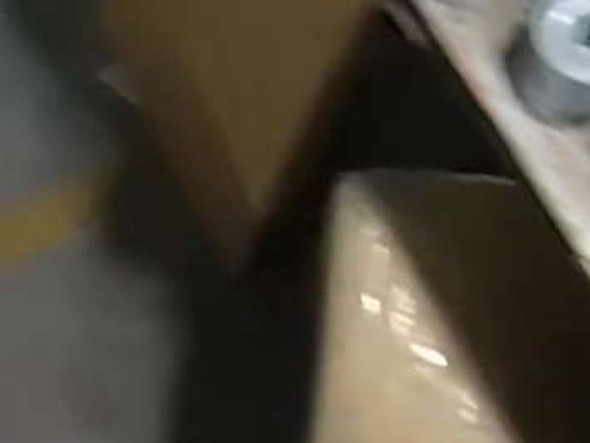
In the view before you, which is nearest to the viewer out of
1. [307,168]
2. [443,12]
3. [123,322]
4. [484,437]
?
[443,12]

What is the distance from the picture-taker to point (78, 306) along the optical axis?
1516mm

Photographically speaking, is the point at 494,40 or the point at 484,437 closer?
the point at 494,40

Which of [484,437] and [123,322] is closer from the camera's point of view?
[484,437]

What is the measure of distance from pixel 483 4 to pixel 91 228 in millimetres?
822

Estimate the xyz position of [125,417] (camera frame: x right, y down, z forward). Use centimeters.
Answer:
(-22.4, 25.8, 150.3)

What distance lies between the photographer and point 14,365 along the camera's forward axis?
4.886ft

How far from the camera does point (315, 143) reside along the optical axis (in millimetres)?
1128

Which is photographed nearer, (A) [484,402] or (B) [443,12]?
(B) [443,12]

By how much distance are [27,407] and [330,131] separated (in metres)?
0.625

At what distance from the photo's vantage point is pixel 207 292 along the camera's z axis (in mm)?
1544

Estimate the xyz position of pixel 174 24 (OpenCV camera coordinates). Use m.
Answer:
(-0.153, -0.252, 1.403)

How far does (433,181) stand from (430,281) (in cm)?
9.5

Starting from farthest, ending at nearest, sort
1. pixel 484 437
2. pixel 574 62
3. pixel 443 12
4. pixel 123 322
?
pixel 123 322 > pixel 484 437 > pixel 443 12 > pixel 574 62

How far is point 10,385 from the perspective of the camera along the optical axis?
4.872 ft

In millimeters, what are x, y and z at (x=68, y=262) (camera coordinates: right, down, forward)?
(-305, 55, 1520)

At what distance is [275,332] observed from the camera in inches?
60.05

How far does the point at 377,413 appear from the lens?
0.967m

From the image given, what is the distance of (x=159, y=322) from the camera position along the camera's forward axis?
5.048 ft

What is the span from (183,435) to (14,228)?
360 mm

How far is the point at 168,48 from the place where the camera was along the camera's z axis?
1.422m

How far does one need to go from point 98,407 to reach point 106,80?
1.517ft

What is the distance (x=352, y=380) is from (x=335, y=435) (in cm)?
4.8
